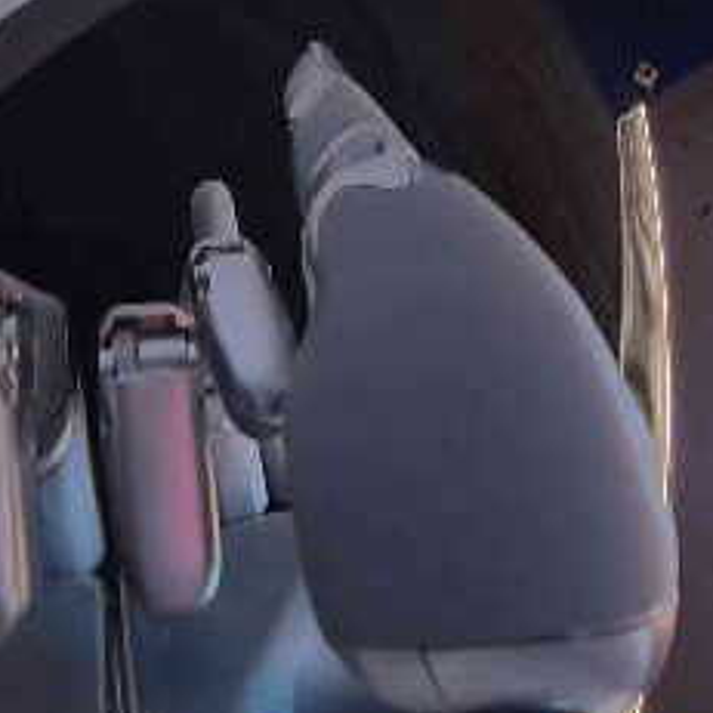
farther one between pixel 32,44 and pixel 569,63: Pixel 569,63.
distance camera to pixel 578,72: 1.85 m.
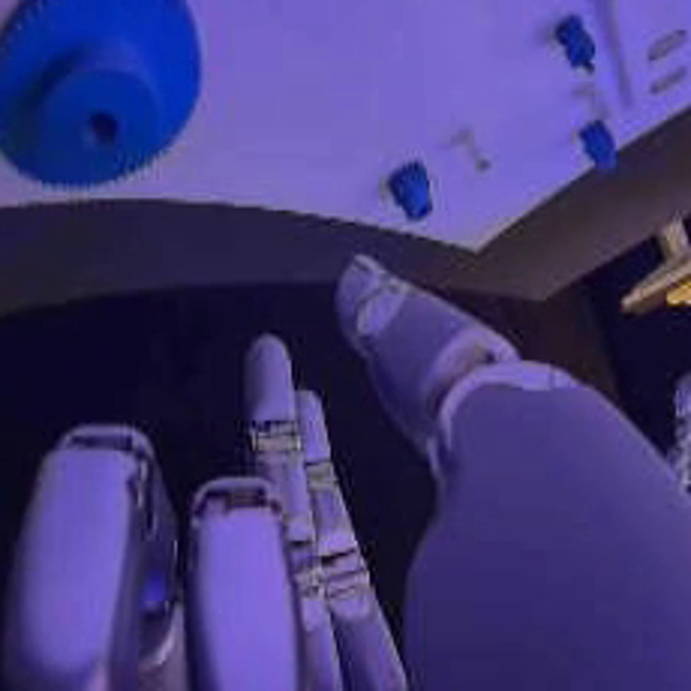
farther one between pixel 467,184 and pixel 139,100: Pixel 467,184.
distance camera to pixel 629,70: 0.18 m.
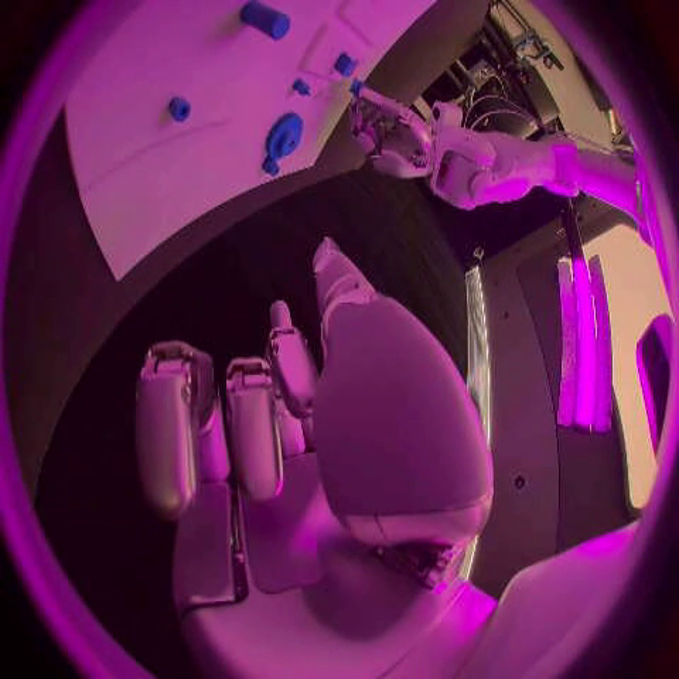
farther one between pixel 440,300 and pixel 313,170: Pixel 440,300.
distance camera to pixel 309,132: 0.24 m.
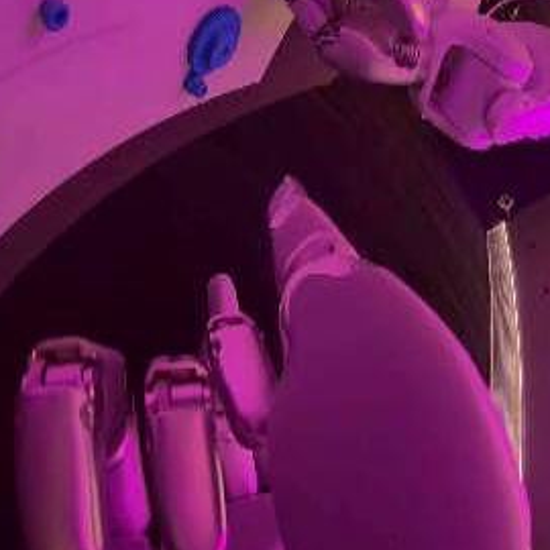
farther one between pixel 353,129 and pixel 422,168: Pixel 422,168.
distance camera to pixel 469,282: 1.53 m.
